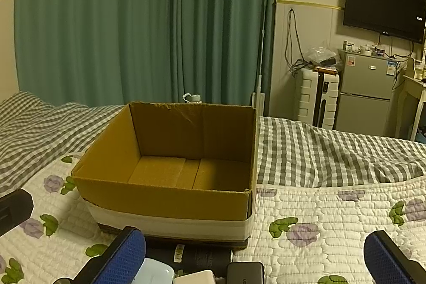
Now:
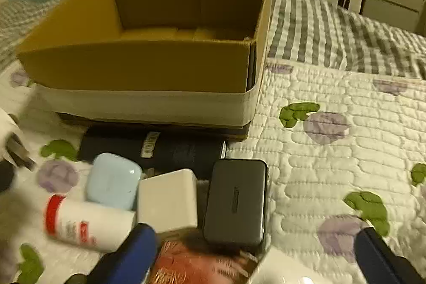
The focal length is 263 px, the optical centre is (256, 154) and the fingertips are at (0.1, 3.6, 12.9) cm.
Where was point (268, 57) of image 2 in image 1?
[258, 184]
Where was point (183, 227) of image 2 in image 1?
out of view
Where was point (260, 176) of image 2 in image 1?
[259, 272]
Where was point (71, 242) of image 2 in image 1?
out of view
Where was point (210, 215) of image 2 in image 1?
out of view
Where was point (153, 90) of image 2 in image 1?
[184, 218]
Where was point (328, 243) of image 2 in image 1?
out of view
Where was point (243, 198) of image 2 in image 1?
out of view
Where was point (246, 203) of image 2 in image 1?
out of view
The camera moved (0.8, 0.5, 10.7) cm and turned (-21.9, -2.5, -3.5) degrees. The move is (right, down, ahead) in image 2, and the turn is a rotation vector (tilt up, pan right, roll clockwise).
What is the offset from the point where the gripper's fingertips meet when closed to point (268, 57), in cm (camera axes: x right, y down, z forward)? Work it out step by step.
Match in image 1: (258, 184)
Lens distortion: too large to triangulate
Depth ≈ 31.1 cm
Right of the camera ≈ 1.5 cm
Down from the camera ≈ -12.0 cm
From the fingertips = (right, down, depth) − fingertips = (1.5, -12.0, 31.1) − (0.1, 3.6, 12.9) = (1.4, -15.6, 18.2) cm
If I closed now, would that point be between the fingertips? no
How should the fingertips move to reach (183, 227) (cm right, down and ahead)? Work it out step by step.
Match in image 1: out of view, so can't triangulate
Depth ≈ 17.5 cm
Right of the camera ≈ -5.1 cm
Down from the camera ≈ 5.1 cm
From the fingertips = (right, down, depth) − fingertips = (-5.1, 5.1, 17.5) − (0.1, 3.6, 12.9) = (-5.2, 1.5, 4.6) cm
If I closed now, would that point be between the fingertips? no
